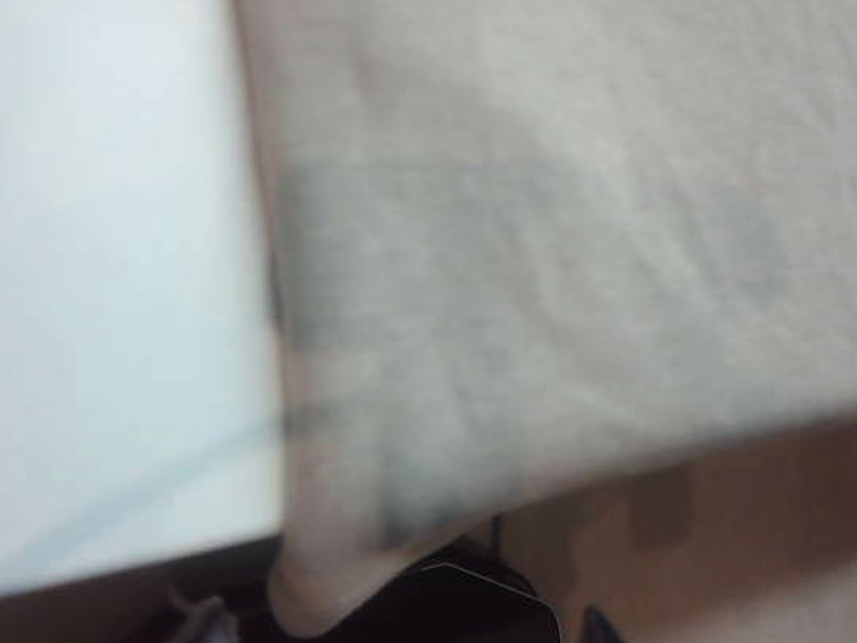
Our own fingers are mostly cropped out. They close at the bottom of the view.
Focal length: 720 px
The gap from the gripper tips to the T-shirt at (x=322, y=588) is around 1.8 centimeters.
